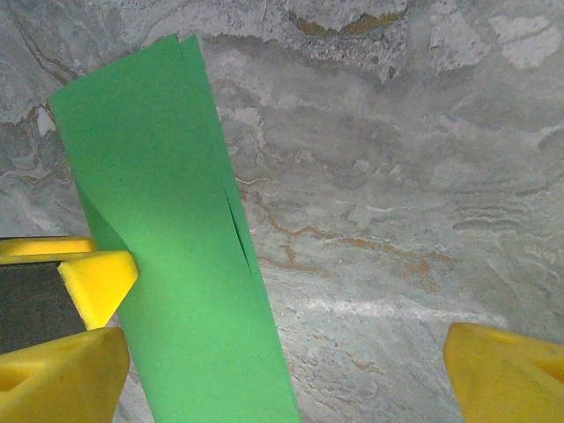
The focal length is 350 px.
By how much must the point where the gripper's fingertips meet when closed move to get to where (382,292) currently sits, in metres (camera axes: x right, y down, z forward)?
(0.035, -0.006, 0.032)

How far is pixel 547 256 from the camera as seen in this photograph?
96mm

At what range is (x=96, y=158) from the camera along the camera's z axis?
0.635 feet

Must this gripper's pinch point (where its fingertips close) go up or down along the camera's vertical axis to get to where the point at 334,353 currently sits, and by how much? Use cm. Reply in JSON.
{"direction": "down", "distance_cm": 2.4}

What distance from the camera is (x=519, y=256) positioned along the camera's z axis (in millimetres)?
100

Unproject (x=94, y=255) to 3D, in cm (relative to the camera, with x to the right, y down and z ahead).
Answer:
(-8.7, 2.0, 15.7)

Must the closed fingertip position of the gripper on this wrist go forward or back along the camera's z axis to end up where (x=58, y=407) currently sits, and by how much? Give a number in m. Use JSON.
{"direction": "back", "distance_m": 0.026}

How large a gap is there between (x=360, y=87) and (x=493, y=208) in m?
0.06

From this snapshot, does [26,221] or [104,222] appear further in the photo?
[26,221]

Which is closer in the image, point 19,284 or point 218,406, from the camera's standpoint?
point 19,284

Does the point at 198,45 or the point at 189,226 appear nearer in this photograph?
the point at 198,45

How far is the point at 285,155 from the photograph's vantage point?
13.4 centimetres

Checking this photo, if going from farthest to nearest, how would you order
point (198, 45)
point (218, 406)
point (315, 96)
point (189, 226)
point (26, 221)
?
point (26, 221) → point (218, 406) → point (189, 226) → point (198, 45) → point (315, 96)

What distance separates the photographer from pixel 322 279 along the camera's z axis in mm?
138

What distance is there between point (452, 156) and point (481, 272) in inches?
1.47

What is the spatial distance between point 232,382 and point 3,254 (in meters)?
0.14

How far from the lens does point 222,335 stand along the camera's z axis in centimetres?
17.1

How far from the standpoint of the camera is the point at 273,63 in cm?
12.8

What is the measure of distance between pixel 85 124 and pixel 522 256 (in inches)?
8.41

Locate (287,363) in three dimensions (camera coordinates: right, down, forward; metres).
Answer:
(0.002, 0.070, 0.158)

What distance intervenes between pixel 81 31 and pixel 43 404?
0.618ft

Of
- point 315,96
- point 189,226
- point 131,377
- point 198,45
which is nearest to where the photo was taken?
point 315,96

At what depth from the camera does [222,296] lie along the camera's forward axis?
0.17m

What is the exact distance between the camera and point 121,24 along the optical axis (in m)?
0.17

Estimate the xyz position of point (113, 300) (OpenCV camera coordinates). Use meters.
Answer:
(-0.077, 0.040, 0.155)

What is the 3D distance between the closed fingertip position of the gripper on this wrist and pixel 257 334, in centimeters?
7.3
